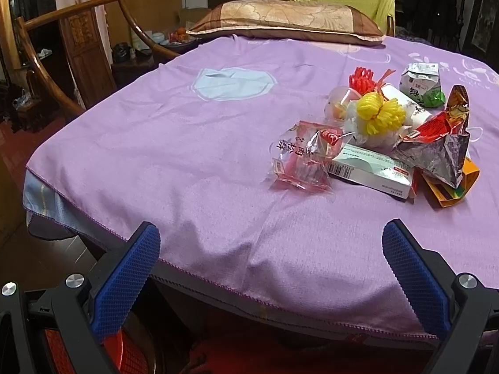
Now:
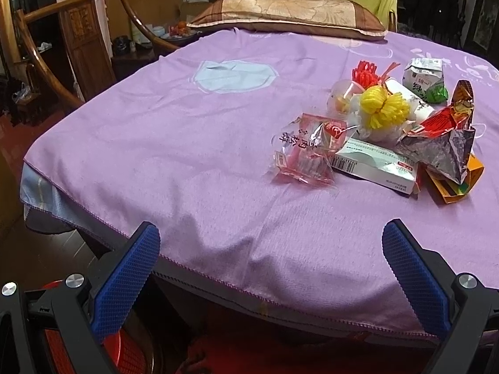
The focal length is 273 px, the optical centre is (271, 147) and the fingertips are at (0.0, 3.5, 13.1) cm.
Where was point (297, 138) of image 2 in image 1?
[294, 145]
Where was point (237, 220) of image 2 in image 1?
[236, 226]
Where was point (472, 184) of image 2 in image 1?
[468, 187]
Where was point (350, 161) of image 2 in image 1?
[346, 167]
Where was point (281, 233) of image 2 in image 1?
[279, 238]
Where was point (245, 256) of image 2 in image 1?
[244, 261]
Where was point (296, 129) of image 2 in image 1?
[293, 136]
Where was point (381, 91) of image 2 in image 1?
[377, 97]
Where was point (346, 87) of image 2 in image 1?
[343, 94]
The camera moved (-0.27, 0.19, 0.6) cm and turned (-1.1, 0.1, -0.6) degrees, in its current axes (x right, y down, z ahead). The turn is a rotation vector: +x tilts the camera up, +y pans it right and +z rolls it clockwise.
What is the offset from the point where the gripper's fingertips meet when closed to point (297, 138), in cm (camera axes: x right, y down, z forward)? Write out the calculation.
Same point in image 1: (294, 145)
Lens distortion: small
Without the rotation = (294, 145) rotated by (1.1, -0.1, 0.6) degrees = (294, 140)
Disparity in x = 294 - 297 = -3 px, too small to triangulate
Depth by eye ≈ 24.1 cm
Right of the camera = (x - centre x) * depth / focal length = (297 - 271) * 24.1 / 273 = 2.3 cm
Down from the camera = (y - centre y) * depth / focal length = (138 - 147) * 24.1 / 273 = -0.8 cm
Offset = (right, down, depth) - fingertips = (2.3, -0.8, 24.1) - (0.0, 3.5, 13.1) = (2.3, -4.3, 11.0) cm
Would the fingertips close on that exact spot? no
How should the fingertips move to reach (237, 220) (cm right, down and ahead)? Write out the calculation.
Same point in image 1: (236, 226)
Lens distortion: small
Without the rotation = (236, 226) rotated by (1.1, -0.1, 0.6) degrees = (235, 220)
Disparity in x = 235 - 237 = -2 px, too small to triangulate
Depth by eye ≈ 21.4 cm
Right of the camera ≈ -2.8 cm
Down from the camera ≈ 5.9 cm
Offset = (right, down, depth) - fingertips = (-2.8, 5.9, 21.4) - (0.0, 3.5, 13.1) = (-2.8, 2.4, 8.3) cm
Would the fingertips close on that exact spot? no
